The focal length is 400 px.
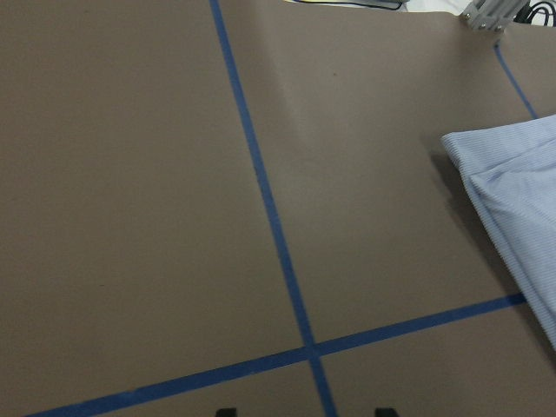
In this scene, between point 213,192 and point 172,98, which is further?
point 172,98

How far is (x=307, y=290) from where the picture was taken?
33.5 centimetres

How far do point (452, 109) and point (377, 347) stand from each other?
0.312 m

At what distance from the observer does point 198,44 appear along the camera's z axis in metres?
0.424

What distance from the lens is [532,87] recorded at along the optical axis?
1.832 feet

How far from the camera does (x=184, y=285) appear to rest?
0.311m

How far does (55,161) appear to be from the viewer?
1.071 feet

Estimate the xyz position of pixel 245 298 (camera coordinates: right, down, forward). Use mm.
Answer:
(-26, 69, 319)

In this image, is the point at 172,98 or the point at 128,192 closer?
the point at 128,192

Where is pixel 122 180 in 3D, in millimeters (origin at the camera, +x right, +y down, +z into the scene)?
(-129, -25, 335)

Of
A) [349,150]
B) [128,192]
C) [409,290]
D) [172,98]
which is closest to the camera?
[128,192]

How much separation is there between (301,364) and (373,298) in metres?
0.088

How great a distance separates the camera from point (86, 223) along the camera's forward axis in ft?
1.022

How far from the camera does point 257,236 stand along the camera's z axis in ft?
1.133

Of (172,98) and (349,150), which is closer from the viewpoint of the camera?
(172,98)

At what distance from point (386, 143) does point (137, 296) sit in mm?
292

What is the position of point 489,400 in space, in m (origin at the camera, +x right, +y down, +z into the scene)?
(0.175, 0.158, 0.333)

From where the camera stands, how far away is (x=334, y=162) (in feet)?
1.326

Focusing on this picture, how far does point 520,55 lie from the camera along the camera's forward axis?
0.588 m

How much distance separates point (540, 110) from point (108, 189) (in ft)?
1.790

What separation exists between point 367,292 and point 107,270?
0.696 ft

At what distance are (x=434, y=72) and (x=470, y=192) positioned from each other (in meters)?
0.175

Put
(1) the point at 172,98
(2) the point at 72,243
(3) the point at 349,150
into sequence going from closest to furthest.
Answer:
(2) the point at 72,243 → (1) the point at 172,98 → (3) the point at 349,150
